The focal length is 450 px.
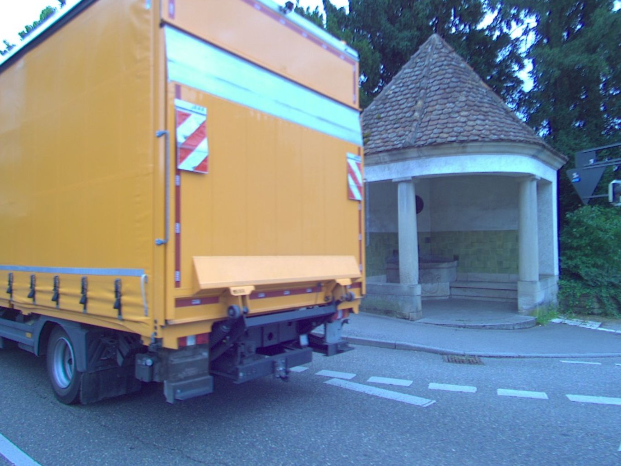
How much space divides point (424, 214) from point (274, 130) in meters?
2.22

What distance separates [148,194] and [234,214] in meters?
0.85

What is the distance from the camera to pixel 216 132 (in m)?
2.67

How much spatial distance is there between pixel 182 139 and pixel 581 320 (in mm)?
9272

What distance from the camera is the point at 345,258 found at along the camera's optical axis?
10.7ft

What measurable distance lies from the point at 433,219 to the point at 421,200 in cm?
22

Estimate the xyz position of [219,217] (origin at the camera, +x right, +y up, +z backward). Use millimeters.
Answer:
(-497, 82, -2431)

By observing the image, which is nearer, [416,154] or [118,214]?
[118,214]

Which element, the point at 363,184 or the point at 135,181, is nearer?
the point at 135,181

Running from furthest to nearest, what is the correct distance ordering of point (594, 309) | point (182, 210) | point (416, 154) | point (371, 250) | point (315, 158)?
1. point (594, 309)
2. point (416, 154)
3. point (371, 250)
4. point (315, 158)
5. point (182, 210)

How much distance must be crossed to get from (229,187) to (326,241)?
37.5 inches

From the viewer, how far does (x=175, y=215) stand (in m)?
2.82

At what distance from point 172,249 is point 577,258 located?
1075cm

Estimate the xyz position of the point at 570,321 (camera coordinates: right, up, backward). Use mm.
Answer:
(5058, -1687, -8990)

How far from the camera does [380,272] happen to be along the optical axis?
11.6 ft

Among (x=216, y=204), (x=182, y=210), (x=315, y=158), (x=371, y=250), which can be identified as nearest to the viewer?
(x=216, y=204)

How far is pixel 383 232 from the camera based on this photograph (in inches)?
147

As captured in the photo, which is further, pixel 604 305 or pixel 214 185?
pixel 604 305

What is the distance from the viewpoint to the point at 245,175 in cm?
255

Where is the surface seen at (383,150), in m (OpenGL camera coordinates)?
(0.61, 0.68, -3.81)

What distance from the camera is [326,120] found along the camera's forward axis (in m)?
3.18

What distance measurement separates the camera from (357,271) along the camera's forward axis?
10.7 ft

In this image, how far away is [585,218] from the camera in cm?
1074
